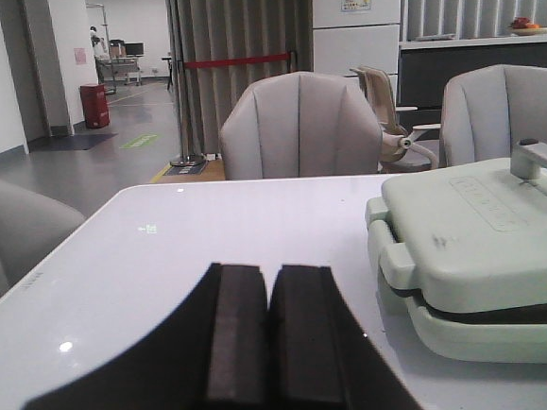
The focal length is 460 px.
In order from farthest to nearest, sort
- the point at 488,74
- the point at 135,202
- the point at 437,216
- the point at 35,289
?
the point at 488,74 > the point at 135,202 > the point at 35,289 > the point at 437,216

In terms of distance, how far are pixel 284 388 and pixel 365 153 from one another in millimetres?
1350

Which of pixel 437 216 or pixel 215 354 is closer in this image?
pixel 215 354

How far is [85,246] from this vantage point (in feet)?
2.254

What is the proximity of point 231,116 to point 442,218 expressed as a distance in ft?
3.626

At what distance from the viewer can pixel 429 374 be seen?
39.4cm

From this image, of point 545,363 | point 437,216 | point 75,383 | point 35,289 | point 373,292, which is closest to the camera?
point 75,383

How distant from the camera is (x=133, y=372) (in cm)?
7.2

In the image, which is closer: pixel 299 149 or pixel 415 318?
pixel 415 318

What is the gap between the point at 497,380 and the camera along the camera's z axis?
38.5 cm

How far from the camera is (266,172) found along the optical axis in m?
1.524

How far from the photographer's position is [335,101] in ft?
4.785

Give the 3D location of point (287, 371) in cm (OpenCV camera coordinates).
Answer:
(0.2, 2.7, 7.7)

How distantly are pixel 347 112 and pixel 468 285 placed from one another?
1.141 metres

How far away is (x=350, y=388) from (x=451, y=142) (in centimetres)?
130.6

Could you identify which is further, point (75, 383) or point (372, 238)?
point (372, 238)

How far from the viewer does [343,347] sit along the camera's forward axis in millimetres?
84

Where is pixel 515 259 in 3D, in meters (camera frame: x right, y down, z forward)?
(0.179, 0.040, 0.349)

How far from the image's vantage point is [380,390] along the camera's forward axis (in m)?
0.075

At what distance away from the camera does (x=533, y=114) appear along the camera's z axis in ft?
4.427

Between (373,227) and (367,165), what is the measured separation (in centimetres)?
92.2

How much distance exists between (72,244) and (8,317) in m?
0.193

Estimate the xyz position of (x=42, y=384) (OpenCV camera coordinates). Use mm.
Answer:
(-199, 155, 409)
